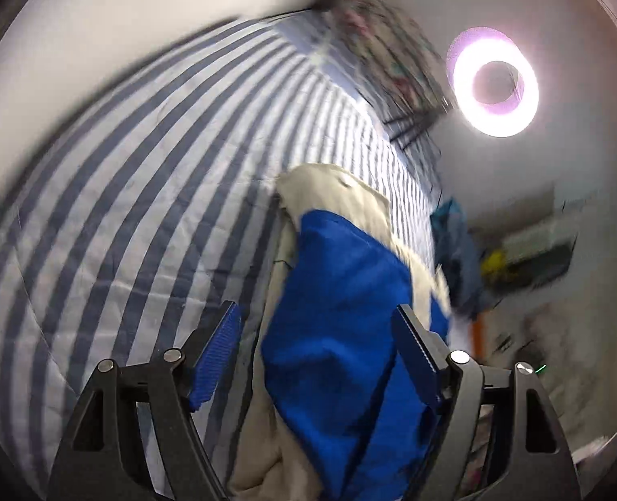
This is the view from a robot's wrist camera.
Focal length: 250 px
**Question:** How much is the distance from the surface at (460, 371) to the surface at (524, 306)?
Options: 241.3 cm | 145.6 cm | 399.8 cm
**Answer:** 399.8 cm

**Question:** Need depth of the surface at (460, 371) from the camera.
Options: 6.1 cm | 4.3 cm
**Answer:** 6.1 cm

**Question:** Guess how far the surface at (524, 306) is from the lens.
Options: 252.2 cm | 1646.4 cm | 880.9 cm | 471.3 cm
**Answer:** 252.2 cm

**Question:** The surface at (395, 69) or the surface at (209, 191): which one is nearer the camera?
Options: the surface at (209, 191) | the surface at (395, 69)
**Answer:** the surface at (209, 191)

**Question:** is the surface at (340, 162) further away than 20 cm from cam
Options: No | Yes
**Answer:** Yes

**Question:** Give me the range from the camera to the surface at (227, 399).
Options: 25.9 cm | 50.9 cm | 100.0 cm | 13.2 cm
**Answer:** 13.2 cm

**Question:** Estimate the camera's range to the surface at (166, 278).
Options: 12.9 cm | 2.9 cm | 6.1 cm
**Answer:** 12.9 cm

